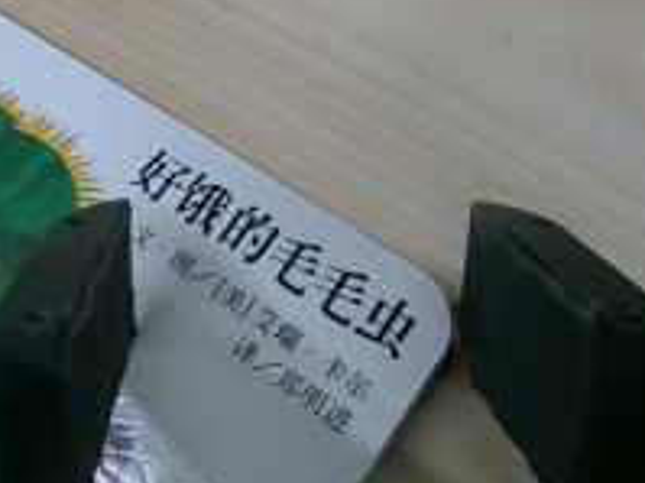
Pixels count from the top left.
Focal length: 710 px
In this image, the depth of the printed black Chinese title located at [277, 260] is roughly 12.4 centimetres.
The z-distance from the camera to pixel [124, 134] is 13.6 centimetres.
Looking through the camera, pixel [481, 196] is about 12.4 centimetres away.
